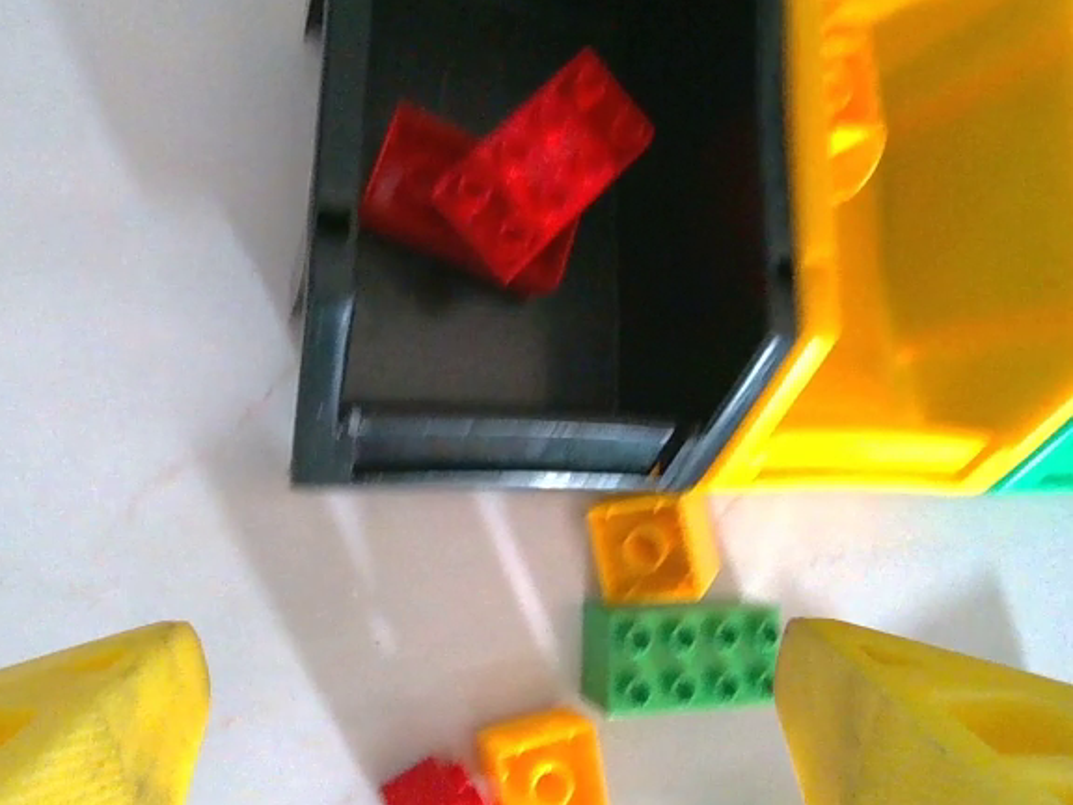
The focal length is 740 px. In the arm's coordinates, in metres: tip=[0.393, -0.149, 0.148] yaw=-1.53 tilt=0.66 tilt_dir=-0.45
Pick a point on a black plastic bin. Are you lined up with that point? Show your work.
Black plastic bin: pixel (611, 382)
Spot straight below the gripper: (337, 559)
Gap right in the picture ~ 0.091 m
Gap up in the picture ~ 0.055 m
Picture right, in the arm's axes = (cos(yaw), sin(yaw)) = (cos(-1.53), sin(-1.53)) = (0.041, -0.999)
Picture up, in the arm's axes = (-sin(yaw), cos(yaw)) = (0.999, 0.041)
Move = gap right * picture right + gap up * picture up = 0.091 * (0.041, -0.999) + 0.055 * (0.999, 0.041) = (0.059, -0.089) m
Goal = tip + move = (0.393, -0.149) + (0.059, -0.089) = (0.452, -0.238) m
Distance to move = sqrt(0.059**2 + (-0.089)**2) = 0.107 m
Lined up (within 0.02 m)? 0.107 >= 0.02, so no
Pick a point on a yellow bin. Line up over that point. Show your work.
Yellow bin: pixel (926, 379)
Spot straight below the gripper: (337, 559)
Gap right in the picture ~ 0.216 m
Gap up in the picture ~ 0.057 m
Picture right, in the arm's axes = (cos(yaw), sin(yaw)) = (cos(-1.53), sin(-1.53)) = (0.041, -0.999)
Picture up, in the arm's axes = (-sin(yaw), cos(yaw)) = (0.999, 0.041)
Move = gap right * picture right + gap up * picture up = 0.216 * (0.041, -0.999) + 0.057 * (0.999, 0.041) = (0.066, -0.213) m
Goal = tip + move = (0.393, -0.149) + (0.066, -0.213) = (0.459, -0.362) m
Distance to move = sqrt(0.066**2 + (-0.213)**2) = 0.223 m
Lined up to begin with (within 0.02 m)? 0.223 >= 0.02, so no
